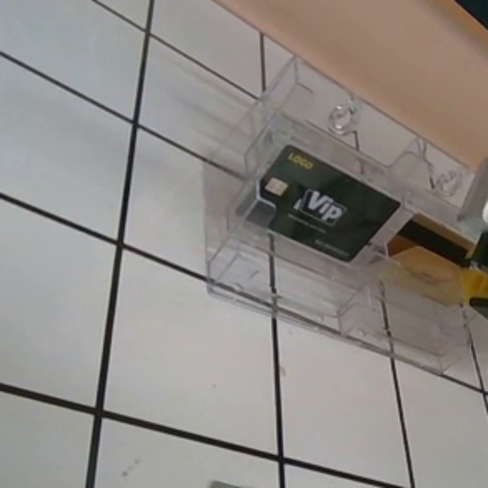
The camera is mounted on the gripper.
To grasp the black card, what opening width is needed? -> 53 mm
